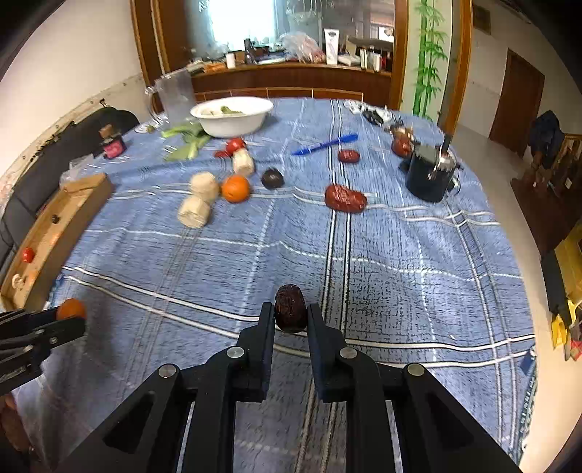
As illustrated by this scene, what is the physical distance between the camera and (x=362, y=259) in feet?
0.619

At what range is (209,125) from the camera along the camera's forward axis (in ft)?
1.070

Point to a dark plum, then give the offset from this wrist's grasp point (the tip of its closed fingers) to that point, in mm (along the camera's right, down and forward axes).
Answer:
(273, 178), offset (-17, -119, 117)

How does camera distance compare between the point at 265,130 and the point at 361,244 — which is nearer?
the point at 361,244

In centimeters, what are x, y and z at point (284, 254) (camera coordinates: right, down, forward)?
(-0.3, 0.3, 19.8)

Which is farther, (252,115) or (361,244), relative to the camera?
(252,115)

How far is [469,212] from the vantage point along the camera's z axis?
20.2 cm

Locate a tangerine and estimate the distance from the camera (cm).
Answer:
(235,188), 23.3 cm

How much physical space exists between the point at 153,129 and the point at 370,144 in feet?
1.824

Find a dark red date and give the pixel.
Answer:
[290, 308]

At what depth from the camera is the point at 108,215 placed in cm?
25.9

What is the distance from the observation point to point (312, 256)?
19.6 centimetres

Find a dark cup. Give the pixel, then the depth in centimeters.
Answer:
[431,175], 19.8 centimeters

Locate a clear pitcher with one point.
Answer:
(175, 96)

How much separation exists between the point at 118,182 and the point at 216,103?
252mm

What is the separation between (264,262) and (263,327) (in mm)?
104

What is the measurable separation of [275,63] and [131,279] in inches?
37.46

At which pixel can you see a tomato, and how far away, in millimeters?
[235,144], 302 millimeters

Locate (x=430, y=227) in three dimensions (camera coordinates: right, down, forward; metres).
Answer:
(0.153, -0.025, 0.204)

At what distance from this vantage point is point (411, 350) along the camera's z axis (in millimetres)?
134

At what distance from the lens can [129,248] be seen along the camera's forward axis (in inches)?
8.39

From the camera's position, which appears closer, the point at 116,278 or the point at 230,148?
the point at 116,278

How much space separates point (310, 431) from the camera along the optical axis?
0.108 metres
